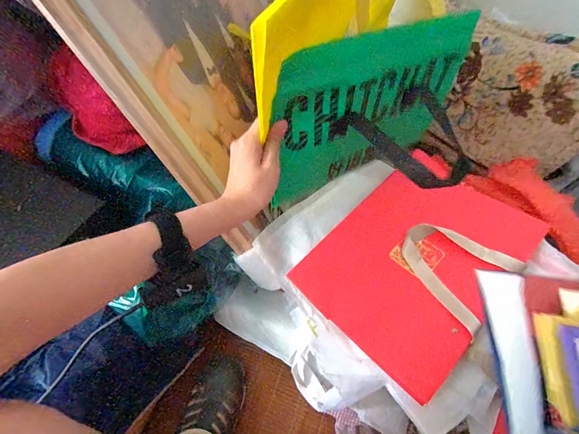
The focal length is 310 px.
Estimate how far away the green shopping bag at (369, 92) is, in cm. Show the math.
Opposite edges: (270, 120), (480, 13)
True span ≈ 32.4 cm
Span in the image = √((480 − 270)² + (120 − 13)²) = 236 px
Depth = focal length × true span / span in the image = 310 × 32.4 / 236 = 42.6 cm
